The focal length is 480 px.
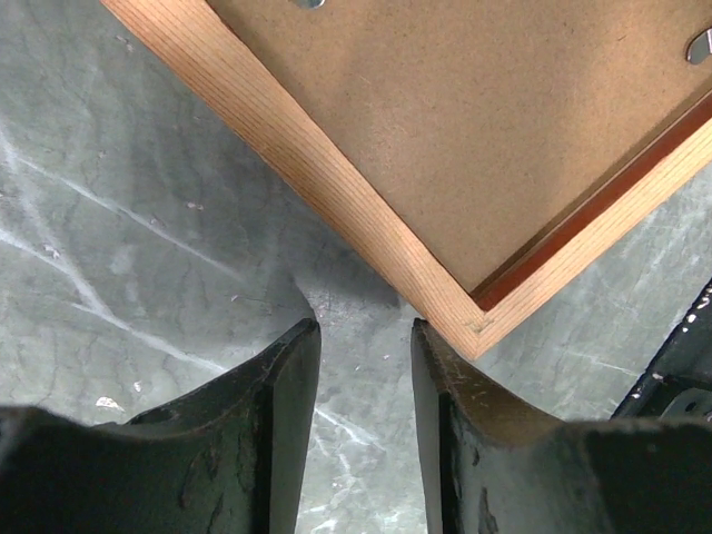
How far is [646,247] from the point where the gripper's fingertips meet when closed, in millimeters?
115

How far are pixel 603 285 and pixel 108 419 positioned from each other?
17.8 cm

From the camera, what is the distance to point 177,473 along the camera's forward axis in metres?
0.052

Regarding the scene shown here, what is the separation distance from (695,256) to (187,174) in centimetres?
19.2

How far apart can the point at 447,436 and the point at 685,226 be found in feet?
0.520

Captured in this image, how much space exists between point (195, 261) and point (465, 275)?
3.11 inches

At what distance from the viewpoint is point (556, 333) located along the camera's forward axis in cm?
18.5

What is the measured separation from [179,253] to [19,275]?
1.49 inches

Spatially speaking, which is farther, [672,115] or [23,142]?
[672,115]

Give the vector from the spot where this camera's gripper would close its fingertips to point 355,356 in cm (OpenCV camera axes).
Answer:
(-0.2, 1.2, 1.4)

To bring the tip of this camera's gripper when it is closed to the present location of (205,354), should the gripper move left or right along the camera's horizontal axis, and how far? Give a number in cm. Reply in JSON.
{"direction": "left", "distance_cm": 4.8}

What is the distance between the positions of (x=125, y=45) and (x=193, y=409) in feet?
0.264

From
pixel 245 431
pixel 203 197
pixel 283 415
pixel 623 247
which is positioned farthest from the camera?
pixel 623 247

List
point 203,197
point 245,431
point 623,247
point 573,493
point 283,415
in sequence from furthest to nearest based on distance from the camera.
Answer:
point 623,247 → point 203,197 → point 283,415 → point 245,431 → point 573,493

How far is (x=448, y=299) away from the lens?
14.0 cm

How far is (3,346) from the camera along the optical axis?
0.130m

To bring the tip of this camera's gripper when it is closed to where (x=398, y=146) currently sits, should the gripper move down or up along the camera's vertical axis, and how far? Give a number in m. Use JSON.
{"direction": "up", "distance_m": 0.049}

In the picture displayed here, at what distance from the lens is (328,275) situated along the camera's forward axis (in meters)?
0.146

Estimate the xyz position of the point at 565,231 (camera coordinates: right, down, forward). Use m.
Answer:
(0.065, -0.011, 0.145)

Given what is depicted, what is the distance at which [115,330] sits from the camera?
0.448ft

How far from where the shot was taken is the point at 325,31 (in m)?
0.106

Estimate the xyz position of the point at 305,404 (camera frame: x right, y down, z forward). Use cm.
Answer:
(-1.3, 3.7, 12.9)

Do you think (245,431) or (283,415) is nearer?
(245,431)

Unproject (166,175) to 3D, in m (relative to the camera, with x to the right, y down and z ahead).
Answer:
(-0.047, -0.023, 0.121)

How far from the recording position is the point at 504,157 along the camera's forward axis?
0.132 m

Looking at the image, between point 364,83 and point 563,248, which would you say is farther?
point 563,248

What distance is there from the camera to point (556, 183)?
0.140m
